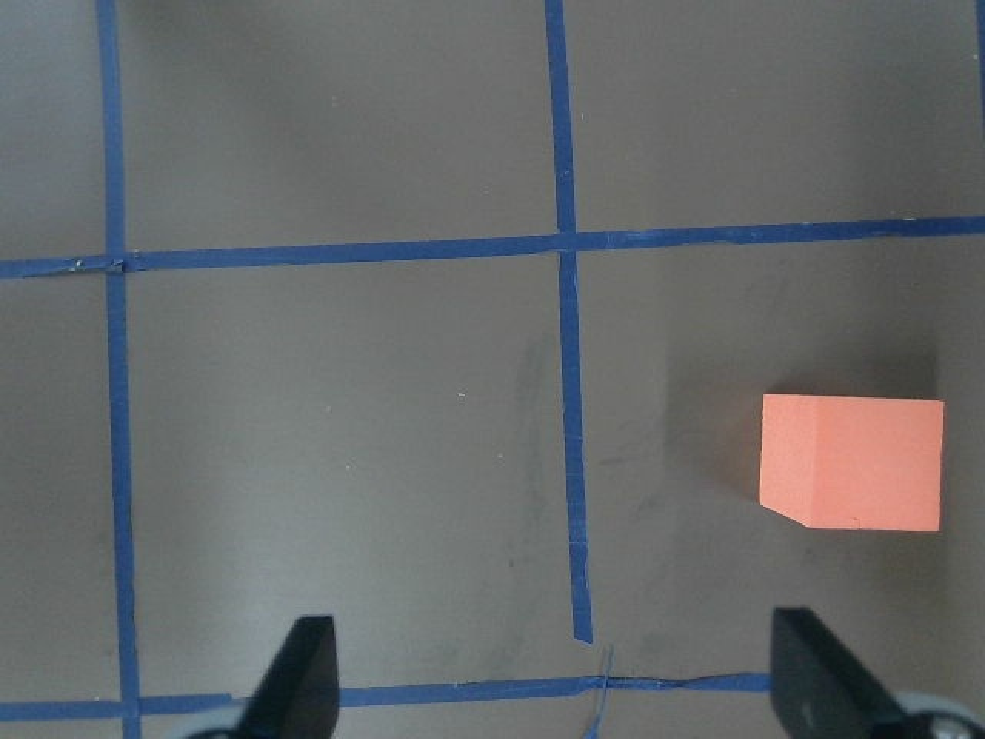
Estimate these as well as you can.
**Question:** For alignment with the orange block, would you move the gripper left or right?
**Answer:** Right, as far as I can tell.

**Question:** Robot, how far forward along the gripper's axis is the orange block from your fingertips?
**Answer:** Around 165 mm forward.

